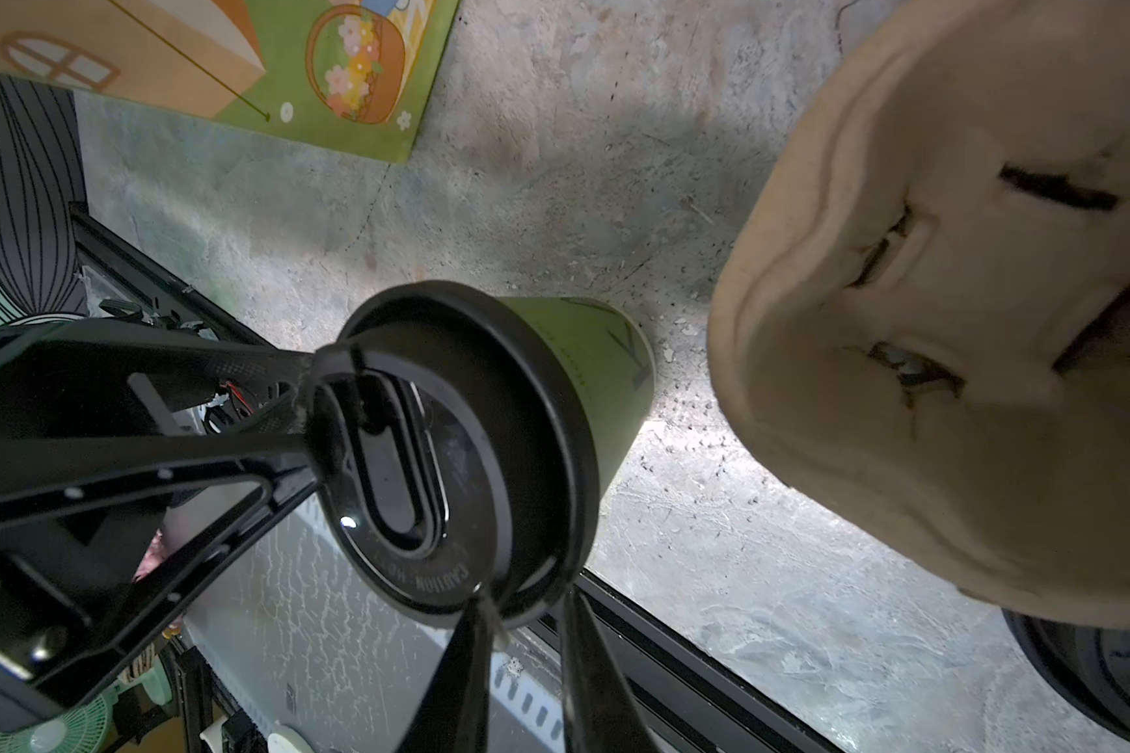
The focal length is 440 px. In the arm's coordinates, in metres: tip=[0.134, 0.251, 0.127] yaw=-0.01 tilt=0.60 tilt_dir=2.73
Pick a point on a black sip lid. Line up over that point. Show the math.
Black sip lid: pixel (447, 431)
Where the gripper would land: (543, 589)
Gap right in the image ≈ -0.016 m
Gap up in the image ≈ 0.038 m
Image right, in the arm's axes = (cos(yaw), sin(yaw)) = (cos(-0.01), sin(-0.01)) = (1.000, -0.010)
Image up, in the arm's axes = (-sin(yaw), cos(yaw)) = (0.010, 1.000)
Move = gap right × image right + gap up × image up = -0.016 × (1.000, -0.010) + 0.038 × (0.010, 1.000) = (-0.016, 0.038) m
Target = tip + move = (0.134, 0.251) + (-0.016, 0.038) = (0.118, 0.289) m
Length of the move = √((-0.016)² + 0.038²) = 0.041 m
Lined up before moving (within 0.02 m)? 0.041 ≥ 0.02, so no
